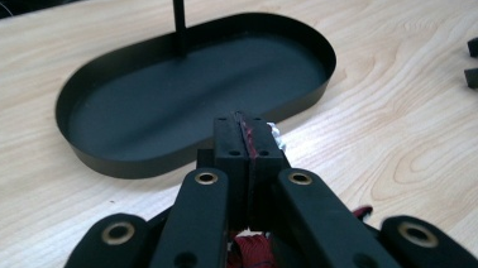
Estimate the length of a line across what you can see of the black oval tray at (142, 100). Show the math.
True span ≈ 30.2 cm
Edges: (69, 141), (320, 34)
Span in the image = √((320 - 69)² + (141 - 34)²) = 273 px
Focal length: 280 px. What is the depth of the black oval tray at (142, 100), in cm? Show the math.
Depth = focal length × true span / span in the image = 280 × 30.2 / 273 = 31.0 cm
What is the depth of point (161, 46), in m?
0.326
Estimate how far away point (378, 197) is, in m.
0.225
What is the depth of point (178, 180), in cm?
23.5
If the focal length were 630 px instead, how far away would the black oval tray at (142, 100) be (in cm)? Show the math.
Depth = focal length × true span / span in the image = 630 × 30.2 / 273 = 69.7 cm
